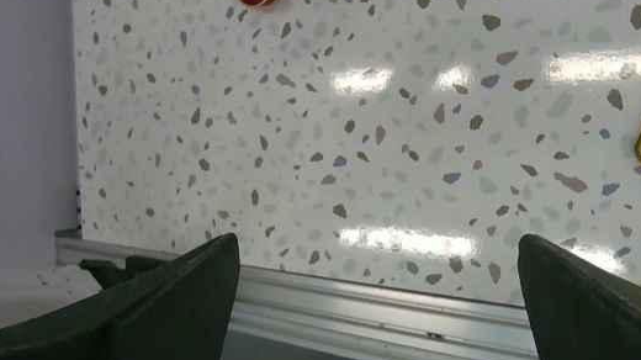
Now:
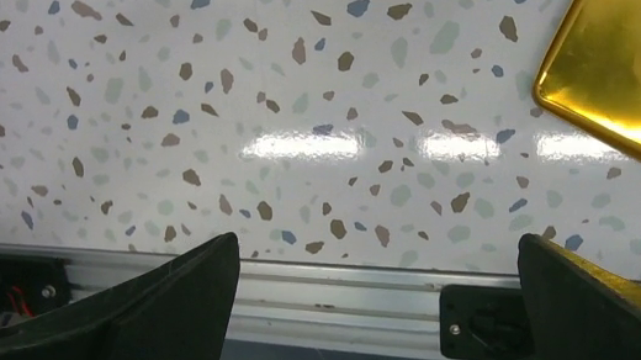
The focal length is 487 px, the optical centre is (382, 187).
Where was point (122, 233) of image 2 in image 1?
[277, 254]
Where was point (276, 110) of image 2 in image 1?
[416, 159]
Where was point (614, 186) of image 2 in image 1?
out of view
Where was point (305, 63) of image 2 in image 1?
[443, 123]
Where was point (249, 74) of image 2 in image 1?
[398, 130]
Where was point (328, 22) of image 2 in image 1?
[465, 92]
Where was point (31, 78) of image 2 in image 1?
[237, 128]
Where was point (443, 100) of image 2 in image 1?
[556, 156]
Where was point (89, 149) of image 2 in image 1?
[266, 184]
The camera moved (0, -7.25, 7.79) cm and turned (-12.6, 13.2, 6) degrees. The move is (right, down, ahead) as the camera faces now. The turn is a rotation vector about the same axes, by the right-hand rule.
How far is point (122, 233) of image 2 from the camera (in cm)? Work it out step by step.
Match in image 1: (277, 254)
Lens distortion: small
Without the rotation = (277, 254) rotated by (12.6, -13.2, -6) degrees = (155, 165)
Shift in y = 165 - 233 = -68 px
Pixels from centre = 165 - 187 = -22 px
Depth = (focal length × move down - pixels from centre × move ahead) / shift = (487 × (-7.25) - (-22) × 7.79) / (-68) = (-3530.75 - (-171.38)) / (-68) = -3359.37 / (-68) = 49.4 cm
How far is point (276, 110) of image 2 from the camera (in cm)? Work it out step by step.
Match in image 1: (416, 159)
Lens distortion: small
Without the rotation = (416, 159) rotated by (12.6, -13.2, -6) degrees = (293, 50)
Shift in y = 50 - 110 = -60 px
Pixels from centre = 50 - 187 = -137 px
Depth = (focal length × move down - pixels from centre × move ahead) / shift = (487 × (-7.25) - (-137) × 7.79) / (-60) = (-3530.75 - (-1067.23)) / (-60) = -2463.52 / (-60) = 41.1 cm
